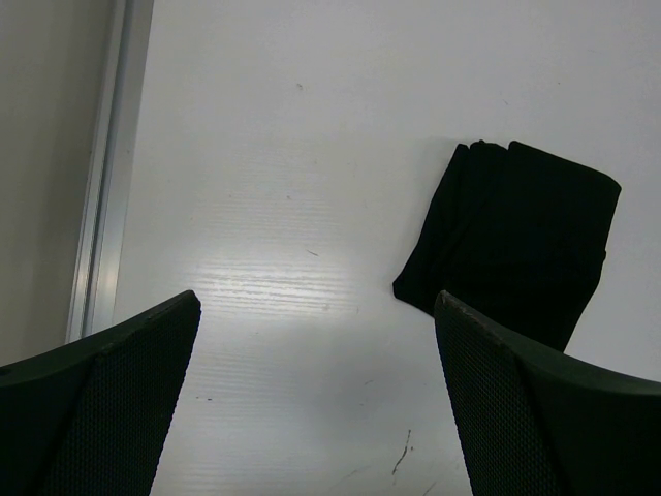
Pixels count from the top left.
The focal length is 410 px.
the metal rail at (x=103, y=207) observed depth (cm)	37.4
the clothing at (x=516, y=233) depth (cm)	37.9
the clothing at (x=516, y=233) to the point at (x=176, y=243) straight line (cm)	31.7
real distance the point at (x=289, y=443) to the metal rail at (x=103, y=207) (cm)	27.3
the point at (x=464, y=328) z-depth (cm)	11.4
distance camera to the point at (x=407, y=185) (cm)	39.5
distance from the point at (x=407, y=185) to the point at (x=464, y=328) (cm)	29.7
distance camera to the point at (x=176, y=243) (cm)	37.2
